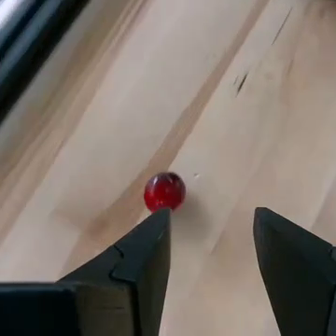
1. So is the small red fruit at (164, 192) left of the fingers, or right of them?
Left.
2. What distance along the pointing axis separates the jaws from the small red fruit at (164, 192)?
Approximately 1.9 inches.
